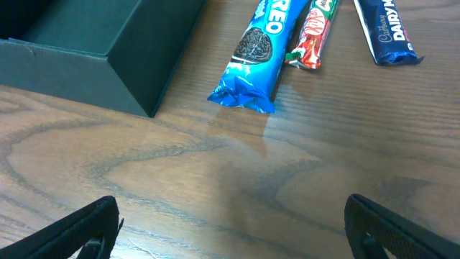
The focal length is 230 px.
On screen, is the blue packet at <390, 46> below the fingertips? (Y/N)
N
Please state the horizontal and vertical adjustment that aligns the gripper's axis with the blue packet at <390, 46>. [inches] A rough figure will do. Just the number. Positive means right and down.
[+6, -2]
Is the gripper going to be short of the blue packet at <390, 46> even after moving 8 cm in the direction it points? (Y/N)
Y
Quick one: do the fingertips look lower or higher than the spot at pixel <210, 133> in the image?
lower
